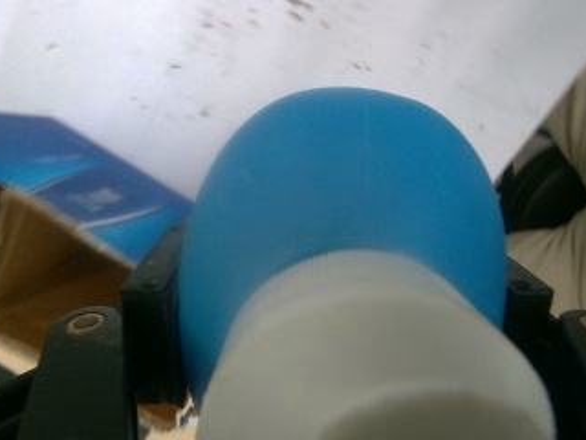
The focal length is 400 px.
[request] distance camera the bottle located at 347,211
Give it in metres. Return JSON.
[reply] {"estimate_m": 0.083}
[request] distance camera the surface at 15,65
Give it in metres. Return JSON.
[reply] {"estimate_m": 0.361}
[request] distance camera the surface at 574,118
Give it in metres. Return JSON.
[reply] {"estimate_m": 0.467}
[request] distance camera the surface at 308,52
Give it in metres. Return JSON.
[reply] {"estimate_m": 0.351}
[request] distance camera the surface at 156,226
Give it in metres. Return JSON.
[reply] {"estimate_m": 0.293}
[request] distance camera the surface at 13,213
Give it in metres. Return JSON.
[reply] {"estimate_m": 0.227}
